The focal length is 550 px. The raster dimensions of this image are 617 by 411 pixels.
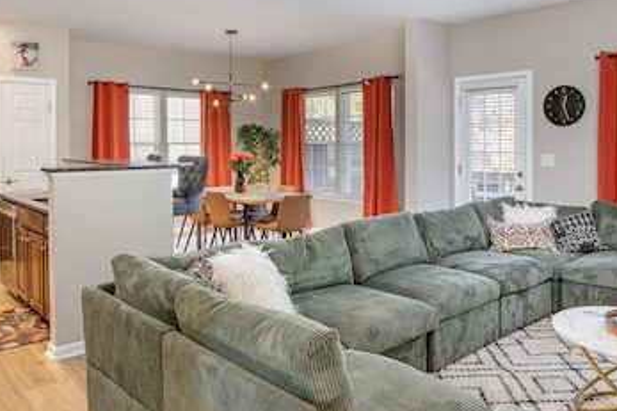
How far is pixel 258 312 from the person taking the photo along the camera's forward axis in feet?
5.97

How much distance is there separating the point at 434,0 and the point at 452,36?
1.23 metres

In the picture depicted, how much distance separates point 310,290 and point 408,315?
627 millimetres

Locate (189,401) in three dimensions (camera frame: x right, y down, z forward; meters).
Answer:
(-0.41, 0.66, 1.97)

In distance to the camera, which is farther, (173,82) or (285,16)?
(173,82)

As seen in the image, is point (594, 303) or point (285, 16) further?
point (285, 16)

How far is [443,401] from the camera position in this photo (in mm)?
1974

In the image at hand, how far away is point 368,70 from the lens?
733 centimetres

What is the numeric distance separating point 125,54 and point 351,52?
315 centimetres

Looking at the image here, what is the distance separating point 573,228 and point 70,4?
16.8 feet

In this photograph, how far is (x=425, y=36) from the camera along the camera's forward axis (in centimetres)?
606

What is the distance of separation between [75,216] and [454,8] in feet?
13.6

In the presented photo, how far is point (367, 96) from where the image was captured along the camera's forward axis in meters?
7.22

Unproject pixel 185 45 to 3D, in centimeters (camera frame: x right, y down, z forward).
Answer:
(-172, -226, 750)

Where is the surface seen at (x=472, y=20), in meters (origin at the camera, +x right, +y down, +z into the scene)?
(1.88, -2.13, 6.08)

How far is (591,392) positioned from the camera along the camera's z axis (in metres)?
3.10

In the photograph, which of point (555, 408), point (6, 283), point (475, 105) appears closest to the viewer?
point (555, 408)

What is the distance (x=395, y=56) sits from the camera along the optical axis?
6970 millimetres

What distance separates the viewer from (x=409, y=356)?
10.4 ft

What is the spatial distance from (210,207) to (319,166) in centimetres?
242

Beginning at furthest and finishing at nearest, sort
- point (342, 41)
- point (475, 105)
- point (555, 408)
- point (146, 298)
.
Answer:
point (342, 41) > point (475, 105) > point (555, 408) > point (146, 298)

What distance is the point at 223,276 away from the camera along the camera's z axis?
2.53m

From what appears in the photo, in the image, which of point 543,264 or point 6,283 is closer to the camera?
point 543,264
